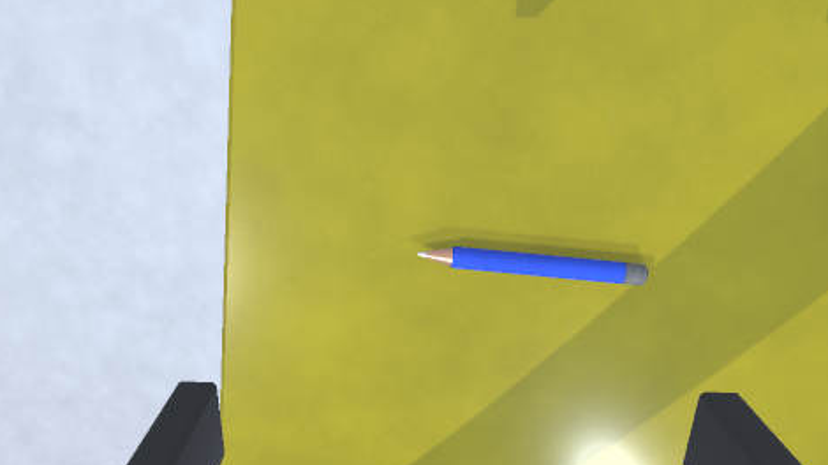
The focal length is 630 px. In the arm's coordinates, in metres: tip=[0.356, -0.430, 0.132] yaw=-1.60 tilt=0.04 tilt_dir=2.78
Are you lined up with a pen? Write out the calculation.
Pen: at (539, 265)
Spot straight below the gripper: (435, 202)
Gap right in the picture: about 0.041 m
Gap up in the picture: about -0.022 m
Picture right, in the arm's axes = (cos(yaw), sin(yaw)) = (cos(-1.60), sin(-1.60)) = (-0.029, -1.000)
Picture up, in the arm's axes = (-sin(yaw), cos(yaw)) = (1.000, -0.029)
Move = gap right * picture right + gap up * picture up = 0.041 * (-0.029, -1.000) + (-0.022) * (1.000, -0.029) = (-0.023, -0.040) m
Target = tip + move = (0.356, -0.430) + (-0.023, -0.040) = (0.333, -0.470) m
Length of the move = sqrt((-0.023)^2 + (-0.040)^2) = 0.046 m
Lined up (within 0.02 m)? 0.046 >= 0.02, so no
